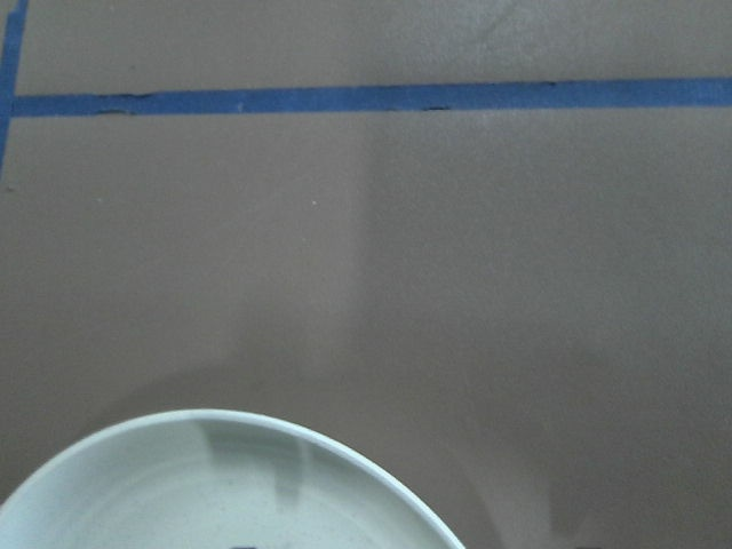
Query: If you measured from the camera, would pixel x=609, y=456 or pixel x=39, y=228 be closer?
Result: pixel x=609, y=456
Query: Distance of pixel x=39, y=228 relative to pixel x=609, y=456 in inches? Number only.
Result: 9.2
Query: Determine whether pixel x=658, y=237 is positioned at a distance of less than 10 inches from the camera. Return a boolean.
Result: True
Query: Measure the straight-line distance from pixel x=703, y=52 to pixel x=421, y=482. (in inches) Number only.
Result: 6.9
